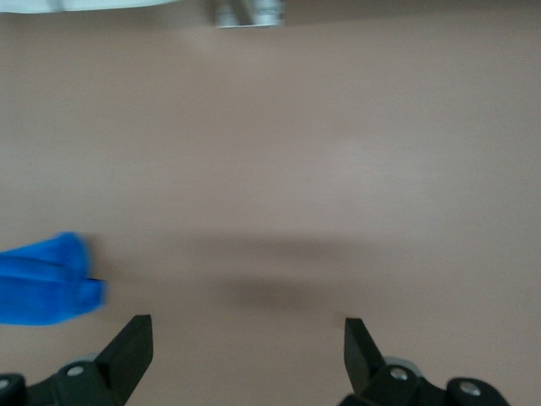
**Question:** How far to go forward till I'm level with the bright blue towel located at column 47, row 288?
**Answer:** About 11.6 inches.

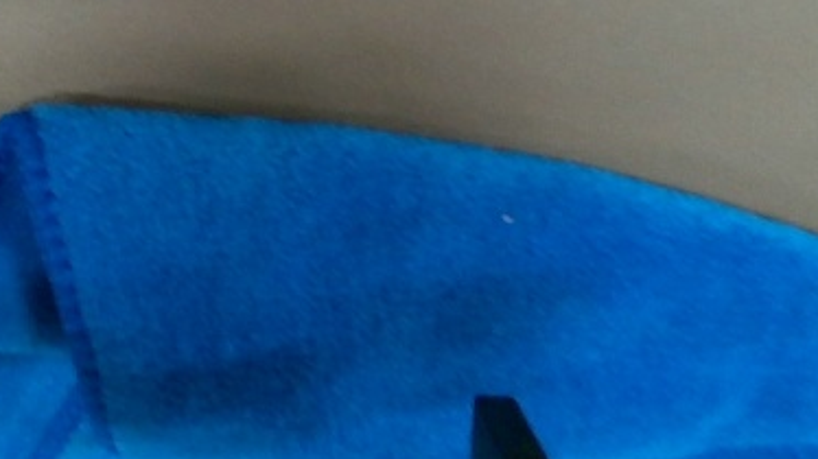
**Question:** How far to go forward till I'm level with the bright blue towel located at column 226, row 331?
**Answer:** About 0.5 inches.

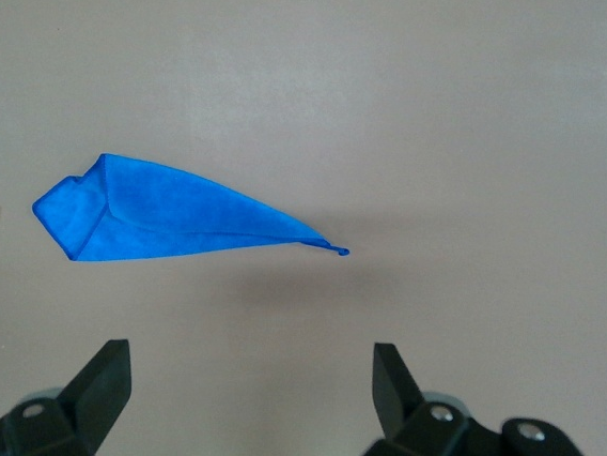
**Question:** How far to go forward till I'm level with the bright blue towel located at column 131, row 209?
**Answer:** About 15.2 inches.

